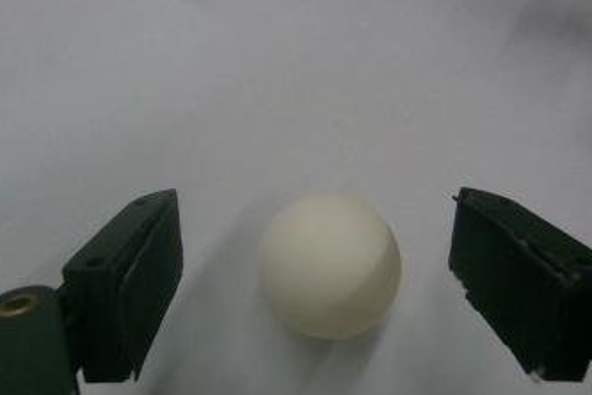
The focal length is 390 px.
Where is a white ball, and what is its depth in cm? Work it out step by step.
Pixel: (329, 253)
Edges: (329, 194), (329, 337)
Size in the image = 337 - 194 = 143 px
Physical size ≈ 3.7 cm
Depth = focal length · physical size / size in the image = 390 · 3.7 / 143 = 10.1 cm
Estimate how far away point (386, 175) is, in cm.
16.3
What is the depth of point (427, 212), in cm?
15.4
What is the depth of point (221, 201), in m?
0.140
